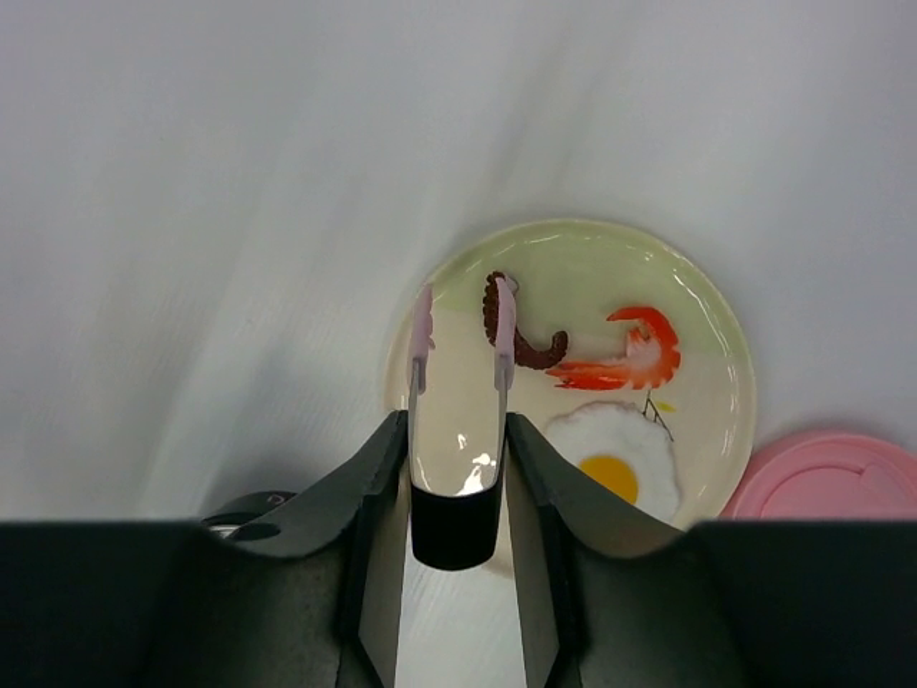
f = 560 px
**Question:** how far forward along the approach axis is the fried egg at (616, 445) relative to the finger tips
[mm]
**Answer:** Approx. 81 mm.

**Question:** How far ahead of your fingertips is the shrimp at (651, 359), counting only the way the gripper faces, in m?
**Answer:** 0.113 m along the approach axis.

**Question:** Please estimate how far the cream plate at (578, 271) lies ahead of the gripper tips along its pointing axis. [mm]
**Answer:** 154 mm or so.

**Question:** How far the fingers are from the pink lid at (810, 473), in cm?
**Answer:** The gap is 26.6 cm.

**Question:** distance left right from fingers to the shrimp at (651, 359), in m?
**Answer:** Should be 0.105 m to the right.

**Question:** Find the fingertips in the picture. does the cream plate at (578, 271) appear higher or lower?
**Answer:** The cream plate at (578, 271) is higher in the picture.

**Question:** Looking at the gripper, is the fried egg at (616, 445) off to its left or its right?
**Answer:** Hmm, right.

